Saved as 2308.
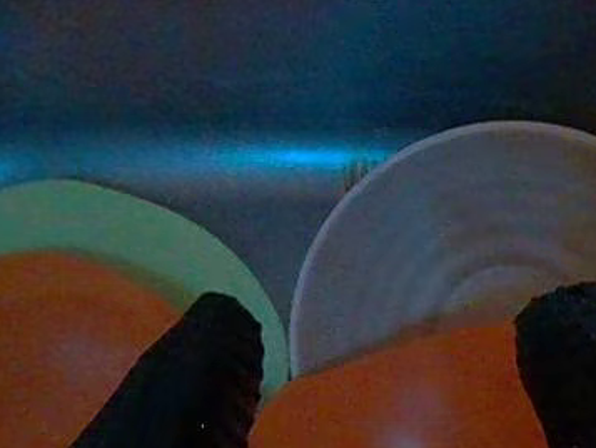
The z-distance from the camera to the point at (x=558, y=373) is 8.5 cm.
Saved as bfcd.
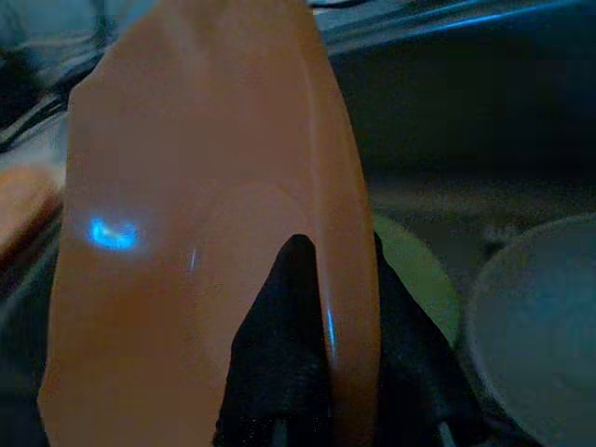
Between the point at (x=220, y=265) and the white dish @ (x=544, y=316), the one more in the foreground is the point at (x=220, y=265).
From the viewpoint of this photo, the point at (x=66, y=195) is 19.2 cm away.
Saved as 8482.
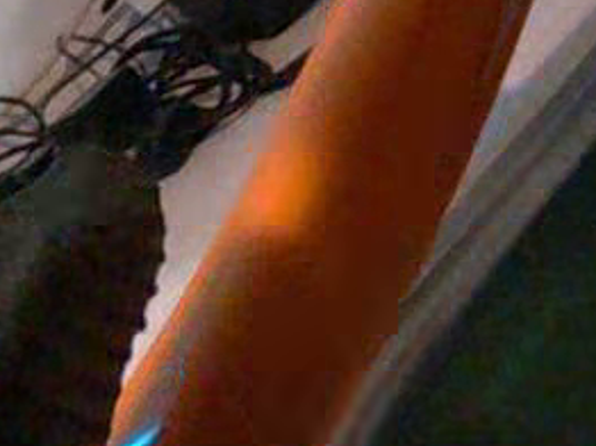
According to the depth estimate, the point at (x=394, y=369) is 31.6 cm from the camera.
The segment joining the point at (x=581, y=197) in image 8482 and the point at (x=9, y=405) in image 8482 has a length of 30.4 cm.
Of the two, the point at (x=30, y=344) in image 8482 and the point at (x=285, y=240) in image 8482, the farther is the point at (x=285, y=240) in image 8482.
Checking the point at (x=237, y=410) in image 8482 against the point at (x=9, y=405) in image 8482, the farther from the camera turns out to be the point at (x=237, y=410) in image 8482.
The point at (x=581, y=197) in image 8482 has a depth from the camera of 34.4 cm.
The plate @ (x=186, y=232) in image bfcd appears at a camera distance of 18.2 cm.
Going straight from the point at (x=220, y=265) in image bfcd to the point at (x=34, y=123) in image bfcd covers 56.4 cm.
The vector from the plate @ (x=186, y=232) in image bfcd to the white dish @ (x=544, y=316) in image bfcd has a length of 25.2 cm.
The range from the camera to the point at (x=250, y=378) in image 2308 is 9.3 cm.
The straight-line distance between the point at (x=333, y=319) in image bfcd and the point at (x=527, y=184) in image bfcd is 34.1 cm.
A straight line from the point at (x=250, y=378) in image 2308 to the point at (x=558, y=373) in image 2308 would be 4.2 cm long.
